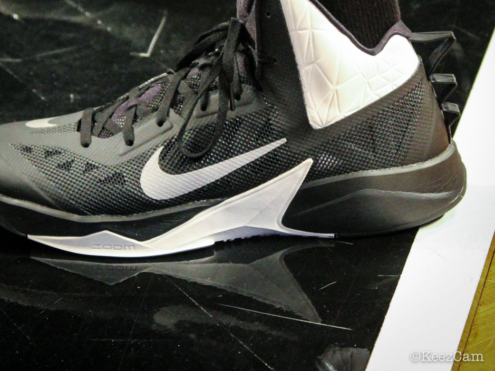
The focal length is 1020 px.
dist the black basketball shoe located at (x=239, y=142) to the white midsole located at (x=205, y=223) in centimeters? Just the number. 6.2
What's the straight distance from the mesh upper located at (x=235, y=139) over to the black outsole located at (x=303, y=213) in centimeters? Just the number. 6.7
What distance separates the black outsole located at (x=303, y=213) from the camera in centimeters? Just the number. 66.3
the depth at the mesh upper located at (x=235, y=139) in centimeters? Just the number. 64.9
